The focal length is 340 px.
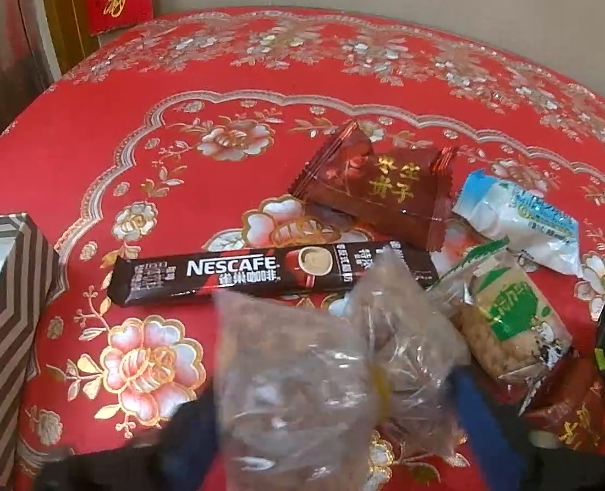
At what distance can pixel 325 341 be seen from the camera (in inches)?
3.75

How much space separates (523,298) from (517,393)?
0.040 metres

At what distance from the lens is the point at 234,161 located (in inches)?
7.63

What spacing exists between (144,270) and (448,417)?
133mm

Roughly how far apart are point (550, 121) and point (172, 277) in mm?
371

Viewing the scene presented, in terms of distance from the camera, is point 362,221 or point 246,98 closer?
point 362,221

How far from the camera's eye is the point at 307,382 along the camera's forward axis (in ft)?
0.283

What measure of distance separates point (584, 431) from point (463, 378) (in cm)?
6.7

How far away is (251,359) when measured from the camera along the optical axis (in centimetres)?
9.2

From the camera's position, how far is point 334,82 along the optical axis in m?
0.262

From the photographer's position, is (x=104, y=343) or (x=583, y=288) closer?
(x=104, y=343)

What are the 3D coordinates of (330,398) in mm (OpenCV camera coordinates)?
(7, 41, 83)

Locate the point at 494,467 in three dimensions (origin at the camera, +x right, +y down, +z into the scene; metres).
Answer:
(0.046, 0.054, 0.060)

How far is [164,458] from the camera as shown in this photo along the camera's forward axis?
61 mm

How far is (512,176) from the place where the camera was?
0.661 ft

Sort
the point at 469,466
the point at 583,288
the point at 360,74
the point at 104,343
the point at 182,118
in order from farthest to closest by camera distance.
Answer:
the point at 360,74 > the point at 182,118 > the point at 583,288 > the point at 104,343 > the point at 469,466

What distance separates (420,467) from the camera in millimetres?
100

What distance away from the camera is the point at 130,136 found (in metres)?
0.214

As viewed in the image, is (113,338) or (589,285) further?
(589,285)

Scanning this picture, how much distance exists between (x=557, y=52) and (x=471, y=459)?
2.008 feet

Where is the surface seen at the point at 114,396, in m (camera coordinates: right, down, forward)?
(-0.079, 0.058, 0.113)

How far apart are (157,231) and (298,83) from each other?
0.173 meters

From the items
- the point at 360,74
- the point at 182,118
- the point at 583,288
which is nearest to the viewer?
the point at 583,288
